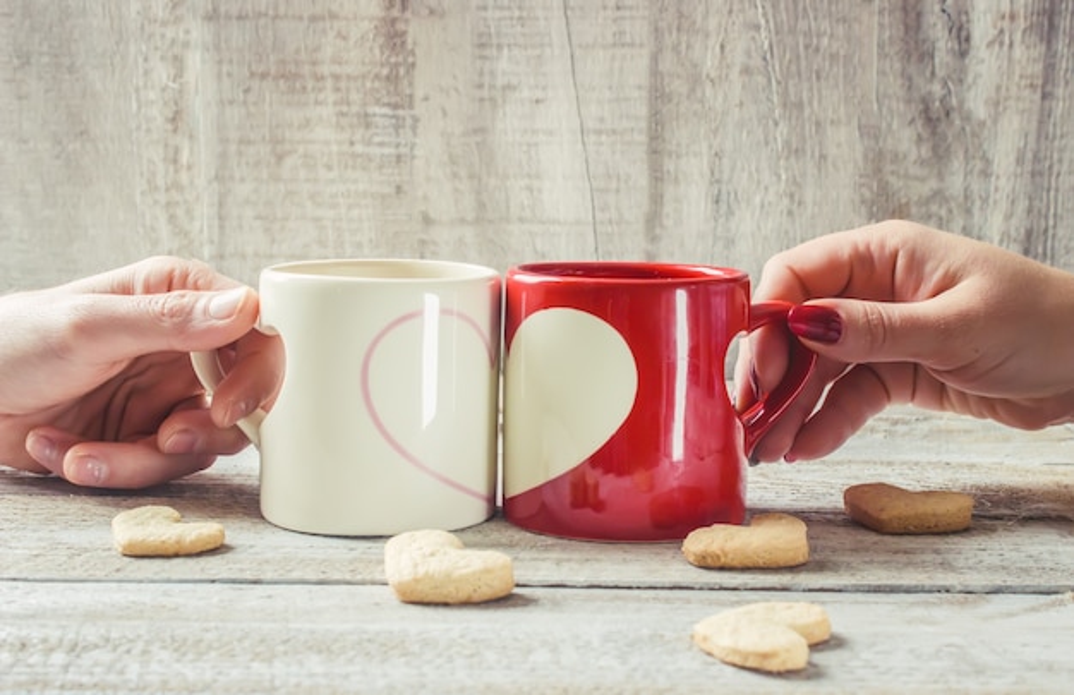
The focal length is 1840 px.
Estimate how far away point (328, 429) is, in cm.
61.9
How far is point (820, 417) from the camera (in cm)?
74.4
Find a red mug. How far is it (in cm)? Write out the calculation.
Location: (630, 398)
Opposite edges: (575, 536), (681, 265)
Size in the image = √((681 - 575)² + (536 - 265)²) = 291 px
Real size ≈ 9.8 cm
Distance = focal length · real size / size in the image = 1840 · 9.8 / 291 = 62.0 cm
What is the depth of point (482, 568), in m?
0.570
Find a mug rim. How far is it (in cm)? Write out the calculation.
Location: (623, 271)
Opposite edges: (508, 271), (747, 273)
Size in the image = √((747 - 508)² + (273 - 271)²) = 239 px
Real size ≈ 8.8 cm
Distance = focal length · real size / size in the image = 1840 · 8.8 / 239 = 67.7 cm
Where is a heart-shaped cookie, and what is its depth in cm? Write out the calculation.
Location: (764, 635)
Opposite edges: (693, 639), (831, 630)
Size in the image = √((831 - 693)² + (639 - 630)²) = 138 px
Real size ≈ 4.0 cm
Distance = focal length · real size / size in the image = 1840 · 4.0 / 138 = 53.3 cm
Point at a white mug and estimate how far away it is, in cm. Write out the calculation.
Location: (378, 397)
Opposite edges: (361, 534), (395, 259)
Size in the image = √((395 - 361)² + (534 - 259)²) = 277 px
Real size ≈ 9.3 cm
Distance = focal length · real size / size in the image = 1840 · 9.3 / 277 = 61.8 cm
